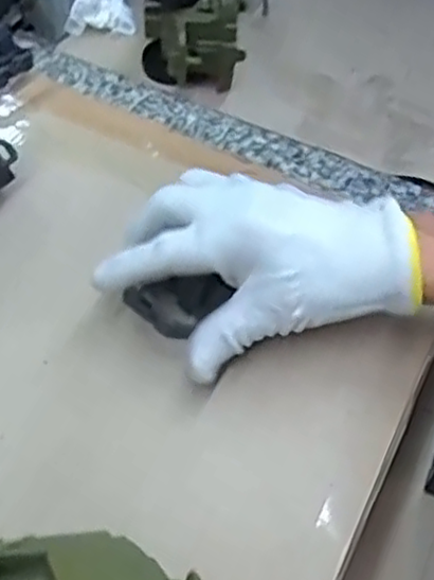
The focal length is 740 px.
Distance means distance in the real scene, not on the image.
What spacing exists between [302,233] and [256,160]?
0.539ft

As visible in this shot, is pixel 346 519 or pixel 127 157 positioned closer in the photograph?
pixel 346 519

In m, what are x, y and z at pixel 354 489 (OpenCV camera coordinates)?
(0.068, 0.099, 0.368)

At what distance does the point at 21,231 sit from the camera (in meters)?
0.457

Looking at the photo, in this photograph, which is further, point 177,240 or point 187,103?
point 187,103

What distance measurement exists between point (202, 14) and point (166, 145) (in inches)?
3.90

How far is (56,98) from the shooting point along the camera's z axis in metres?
0.537

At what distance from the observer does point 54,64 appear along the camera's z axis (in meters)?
0.567

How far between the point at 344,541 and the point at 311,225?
150mm

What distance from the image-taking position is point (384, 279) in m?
0.360

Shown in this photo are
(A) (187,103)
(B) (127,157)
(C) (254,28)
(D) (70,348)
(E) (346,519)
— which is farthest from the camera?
(C) (254,28)

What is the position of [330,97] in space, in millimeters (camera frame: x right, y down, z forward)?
(87, -147, 566)

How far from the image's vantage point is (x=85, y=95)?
542 millimetres

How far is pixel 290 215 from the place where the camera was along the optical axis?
1.192 ft

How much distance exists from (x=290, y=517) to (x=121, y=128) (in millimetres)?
290

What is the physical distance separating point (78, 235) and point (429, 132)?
0.262 m

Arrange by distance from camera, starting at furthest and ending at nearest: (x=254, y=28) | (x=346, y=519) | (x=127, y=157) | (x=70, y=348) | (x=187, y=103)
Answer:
(x=254, y=28)
(x=187, y=103)
(x=127, y=157)
(x=70, y=348)
(x=346, y=519)

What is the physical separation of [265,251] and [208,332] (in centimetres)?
4.9

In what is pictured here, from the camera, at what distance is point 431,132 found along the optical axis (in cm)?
53.4

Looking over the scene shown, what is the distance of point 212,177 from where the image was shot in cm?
39.7

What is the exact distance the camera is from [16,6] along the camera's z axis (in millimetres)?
591

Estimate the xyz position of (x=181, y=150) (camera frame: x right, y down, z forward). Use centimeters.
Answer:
(-2.4, -9.5, 50.7)

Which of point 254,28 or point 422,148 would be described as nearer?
point 422,148
